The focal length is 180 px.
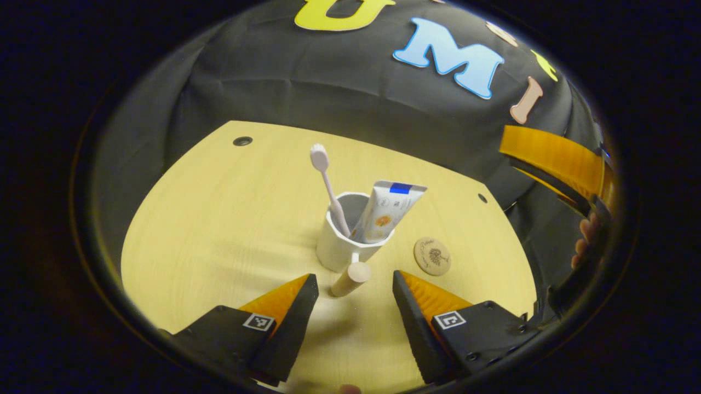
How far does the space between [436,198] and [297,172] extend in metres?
0.323

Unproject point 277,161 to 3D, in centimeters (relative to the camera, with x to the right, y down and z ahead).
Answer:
(-14.9, -9.1, 32.9)

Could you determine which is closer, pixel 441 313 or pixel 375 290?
pixel 441 313

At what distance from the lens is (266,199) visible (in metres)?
0.246

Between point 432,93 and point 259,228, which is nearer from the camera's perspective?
point 259,228

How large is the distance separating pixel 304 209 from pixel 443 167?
56.8 cm

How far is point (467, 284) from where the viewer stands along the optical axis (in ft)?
0.722

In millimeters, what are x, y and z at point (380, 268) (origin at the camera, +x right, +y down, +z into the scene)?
(41, 104, 215)

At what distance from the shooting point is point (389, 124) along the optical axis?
0.488 m

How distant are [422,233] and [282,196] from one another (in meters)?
0.246

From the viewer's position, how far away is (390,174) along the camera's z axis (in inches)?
16.41

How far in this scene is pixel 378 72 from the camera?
14.28 inches

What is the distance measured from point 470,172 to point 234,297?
0.831 meters

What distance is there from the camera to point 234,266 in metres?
0.161

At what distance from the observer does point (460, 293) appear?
20.5 centimetres

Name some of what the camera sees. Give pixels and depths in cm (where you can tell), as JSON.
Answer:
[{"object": "wooden handle", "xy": [350, 278]}, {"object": "toothpaste tube", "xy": [386, 210]}, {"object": "white cup", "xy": [335, 250], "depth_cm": 16.1}, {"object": "toothbrush", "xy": [326, 178]}, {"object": "round wooden coaster", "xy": [432, 255], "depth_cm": 25.1}, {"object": "yellow desktop", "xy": [219, 219], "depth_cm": 19.7}]

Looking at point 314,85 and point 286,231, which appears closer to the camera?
point 286,231

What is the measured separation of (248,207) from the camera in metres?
0.226
